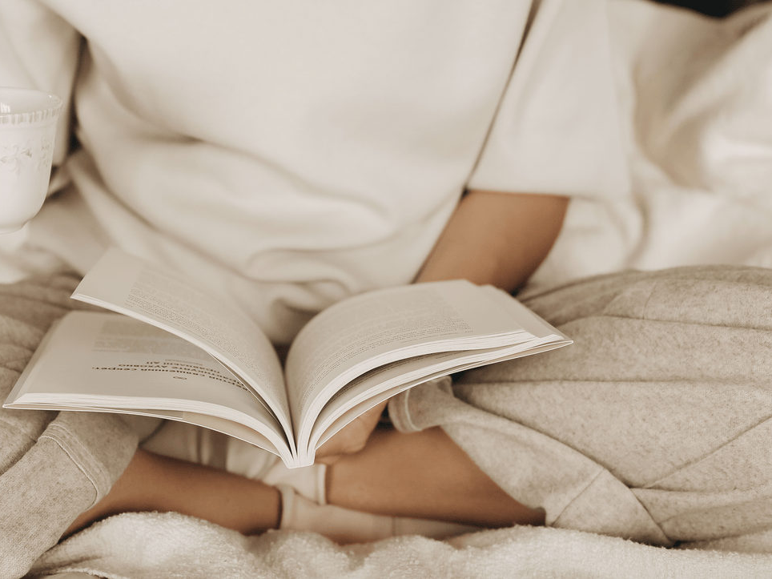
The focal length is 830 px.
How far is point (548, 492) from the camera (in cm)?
50.9
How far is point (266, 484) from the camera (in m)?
0.570
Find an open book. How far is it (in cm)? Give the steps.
Location: (244, 365)
Edge pixels: (22, 374), (568, 342)
Span in pixels = √((568 - 22)² + (374 - 342)²) = 547 px
Physical span ≈ 29.6 cm
Depth = focal length × physical span / span in pixels = 830 × 29.6 / 547 = 44.9 cm
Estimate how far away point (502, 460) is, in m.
0.527
